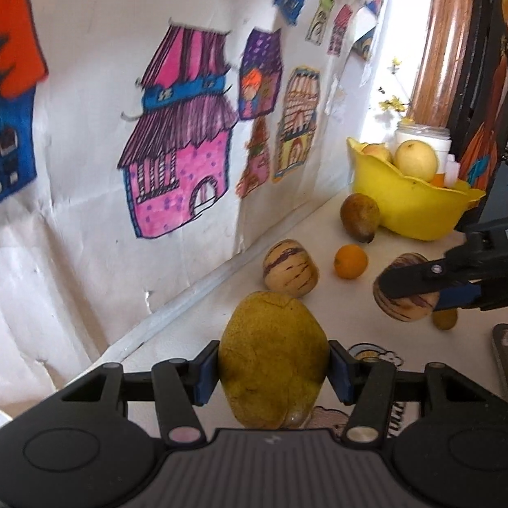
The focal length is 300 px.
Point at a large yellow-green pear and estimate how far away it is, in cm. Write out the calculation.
Pixel: (271, 338)
Edges: (218, 360), (328, 360)
Size in the image = 328 - 218 = 110 px
True size ≈ 4.9 cm
Depth = focal length · true size / size in the image = 300 · 4.9 / 110 = 13.4 cm
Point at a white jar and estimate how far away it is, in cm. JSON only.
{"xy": [424, 136], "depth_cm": 32.5}
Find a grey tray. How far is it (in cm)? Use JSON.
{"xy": [505, 358], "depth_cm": 22.1}
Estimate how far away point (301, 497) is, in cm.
4.0
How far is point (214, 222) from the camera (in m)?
0.190
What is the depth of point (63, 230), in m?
0.100
